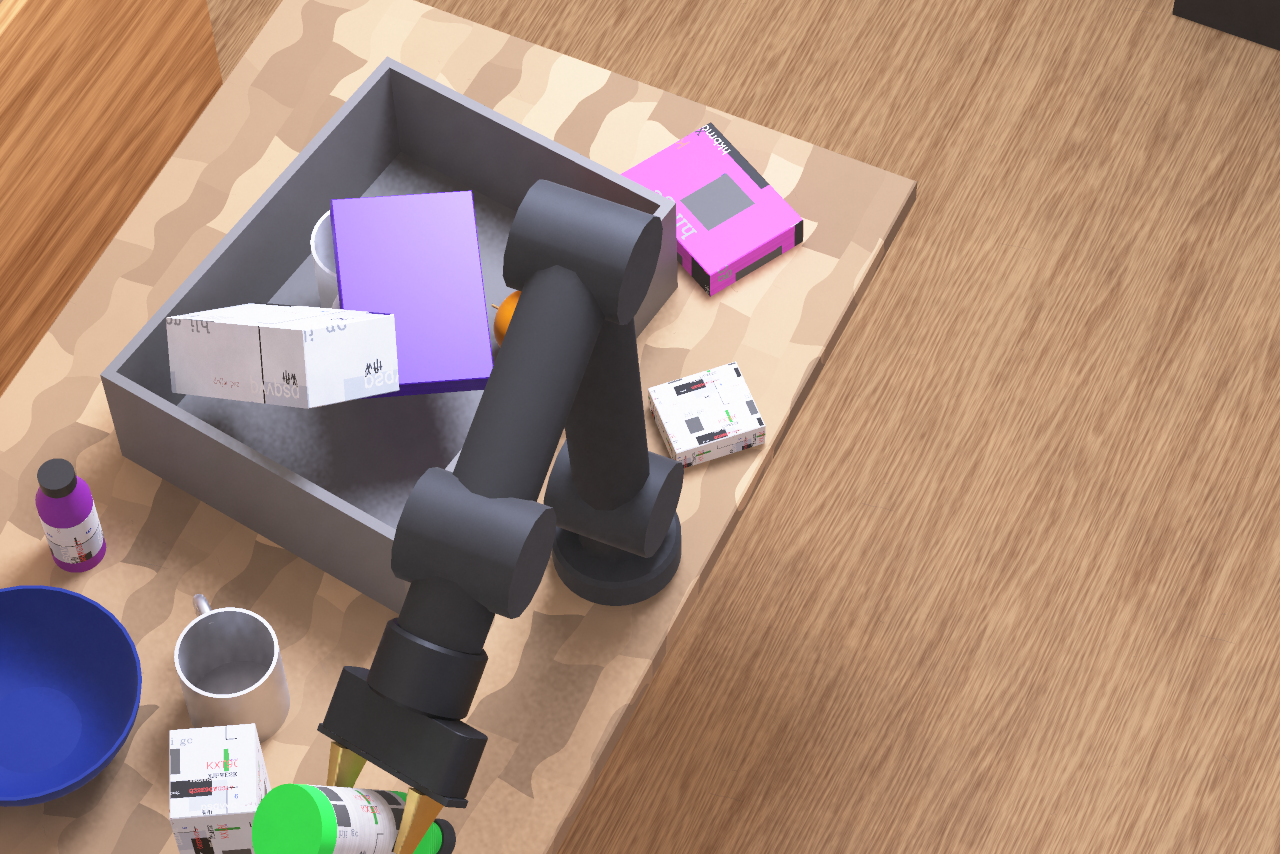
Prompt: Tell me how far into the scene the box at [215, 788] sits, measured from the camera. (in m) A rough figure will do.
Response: 2.4

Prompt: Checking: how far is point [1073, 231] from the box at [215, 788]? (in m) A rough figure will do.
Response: 1.7

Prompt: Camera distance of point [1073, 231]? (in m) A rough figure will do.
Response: 3.8

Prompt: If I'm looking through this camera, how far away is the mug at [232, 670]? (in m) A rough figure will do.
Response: 2.7

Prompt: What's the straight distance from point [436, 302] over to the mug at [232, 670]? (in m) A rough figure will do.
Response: 0.3

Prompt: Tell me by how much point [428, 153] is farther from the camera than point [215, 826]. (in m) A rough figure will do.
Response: 0.5

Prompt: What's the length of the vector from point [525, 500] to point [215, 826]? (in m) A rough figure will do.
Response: 0.4

